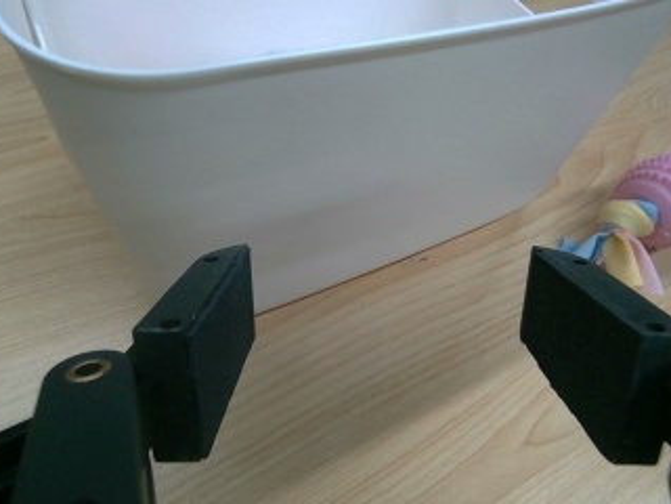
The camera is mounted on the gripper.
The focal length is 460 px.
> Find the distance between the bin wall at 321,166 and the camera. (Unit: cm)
Somewhere near 14.7 cm.
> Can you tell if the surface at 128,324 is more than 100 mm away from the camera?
Yes.
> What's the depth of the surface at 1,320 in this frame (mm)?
Roughly 212 mm from the viewpoint.
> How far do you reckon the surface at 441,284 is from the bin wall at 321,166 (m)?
About 0.134 m apart.
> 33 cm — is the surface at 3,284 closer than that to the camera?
Yes.
